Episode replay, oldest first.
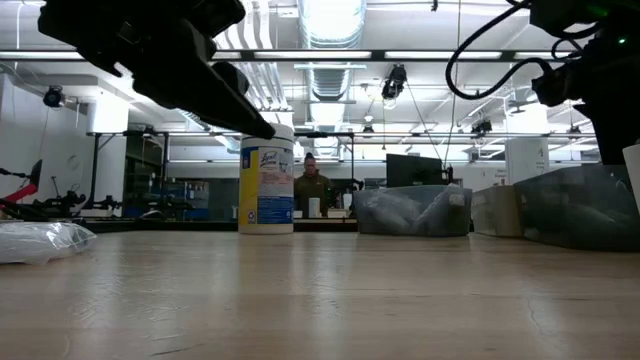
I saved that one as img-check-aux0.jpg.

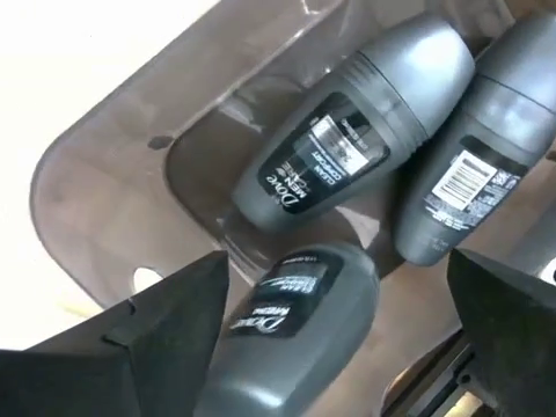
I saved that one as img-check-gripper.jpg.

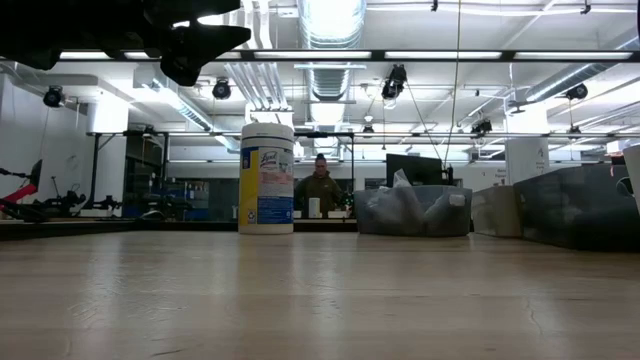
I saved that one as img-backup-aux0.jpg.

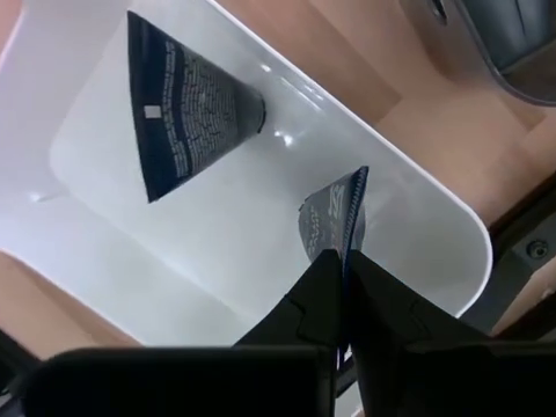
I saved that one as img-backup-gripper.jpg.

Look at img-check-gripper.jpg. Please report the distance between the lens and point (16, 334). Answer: 8.1 inches.
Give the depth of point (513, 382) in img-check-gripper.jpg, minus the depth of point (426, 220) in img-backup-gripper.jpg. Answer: -4.5 inches.
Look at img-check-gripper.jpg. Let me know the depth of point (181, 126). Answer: 7.1 inches.
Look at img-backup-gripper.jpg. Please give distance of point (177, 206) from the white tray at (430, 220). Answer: 5.5 inches.
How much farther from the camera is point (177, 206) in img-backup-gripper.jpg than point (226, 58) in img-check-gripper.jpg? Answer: 1.8 inches.
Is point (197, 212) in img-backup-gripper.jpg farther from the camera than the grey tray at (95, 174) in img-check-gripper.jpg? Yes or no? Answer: Yes.
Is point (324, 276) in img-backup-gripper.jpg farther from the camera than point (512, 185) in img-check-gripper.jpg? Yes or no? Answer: No.
